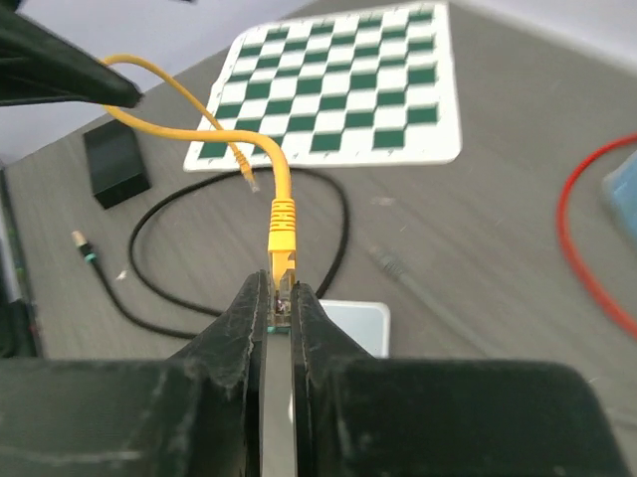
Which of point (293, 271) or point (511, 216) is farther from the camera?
point (511, 216)

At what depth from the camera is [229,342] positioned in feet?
0.289

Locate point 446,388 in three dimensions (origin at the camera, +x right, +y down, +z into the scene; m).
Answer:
(0.010, 0.012, 0.034)

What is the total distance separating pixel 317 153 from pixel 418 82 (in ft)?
0.548

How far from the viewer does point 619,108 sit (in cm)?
47.5

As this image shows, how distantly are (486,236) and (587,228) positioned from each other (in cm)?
8.6

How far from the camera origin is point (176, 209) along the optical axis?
50.2cm

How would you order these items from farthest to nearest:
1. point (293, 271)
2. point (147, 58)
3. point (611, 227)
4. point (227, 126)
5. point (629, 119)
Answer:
point (147, 58) > point (227, 126) > point (629, 119) > point (611, 227) > point (293, 271)

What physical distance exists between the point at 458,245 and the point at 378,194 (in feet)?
0.330

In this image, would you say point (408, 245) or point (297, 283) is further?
point (408, 245)

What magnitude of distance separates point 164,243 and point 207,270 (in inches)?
2.80

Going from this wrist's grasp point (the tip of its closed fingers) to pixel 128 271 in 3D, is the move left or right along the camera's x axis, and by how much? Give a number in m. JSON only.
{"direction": "left", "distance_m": 0.195}

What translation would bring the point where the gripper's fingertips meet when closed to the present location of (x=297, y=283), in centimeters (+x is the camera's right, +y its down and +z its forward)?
(0.6, -0.3, -1.0)

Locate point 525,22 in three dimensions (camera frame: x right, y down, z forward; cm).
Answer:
(27.6, -29.1, 59.4)

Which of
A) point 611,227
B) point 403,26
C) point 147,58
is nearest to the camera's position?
point 611,227

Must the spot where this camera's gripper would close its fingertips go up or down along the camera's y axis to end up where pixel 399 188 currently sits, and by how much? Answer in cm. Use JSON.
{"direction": "up", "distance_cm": 7.1}

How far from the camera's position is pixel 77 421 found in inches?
1.19

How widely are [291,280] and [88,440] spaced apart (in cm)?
10.6

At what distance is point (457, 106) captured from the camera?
51.9 centimetres

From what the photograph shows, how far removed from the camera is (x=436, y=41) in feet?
1.975

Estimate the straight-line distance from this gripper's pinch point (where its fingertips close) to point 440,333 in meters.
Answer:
0.251

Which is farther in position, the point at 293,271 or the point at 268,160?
the point at 268,160

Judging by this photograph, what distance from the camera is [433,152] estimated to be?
0.483 meters

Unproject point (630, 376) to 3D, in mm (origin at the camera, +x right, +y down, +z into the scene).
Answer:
(225, 100, 323)

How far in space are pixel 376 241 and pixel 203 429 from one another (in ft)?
1.269

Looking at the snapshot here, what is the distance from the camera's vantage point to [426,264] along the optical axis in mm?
404

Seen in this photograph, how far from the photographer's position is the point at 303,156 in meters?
0.514
